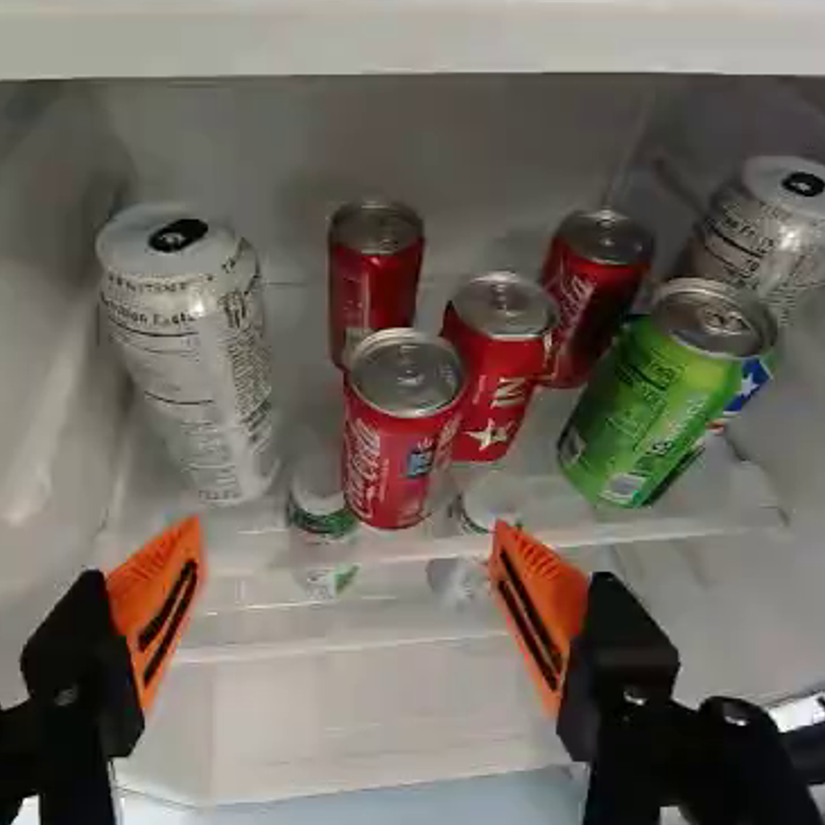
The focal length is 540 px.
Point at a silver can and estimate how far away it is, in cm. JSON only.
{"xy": [774, 231], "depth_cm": 23.5}
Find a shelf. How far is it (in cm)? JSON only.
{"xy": [688, 500], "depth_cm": 31.7}
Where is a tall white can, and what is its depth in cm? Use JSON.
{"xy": [195, 362], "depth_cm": 22.4}
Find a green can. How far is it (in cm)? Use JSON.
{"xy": [652, 403], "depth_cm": 25.0}
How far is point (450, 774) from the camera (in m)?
0.560
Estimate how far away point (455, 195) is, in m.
0.424
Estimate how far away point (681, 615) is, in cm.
40.8
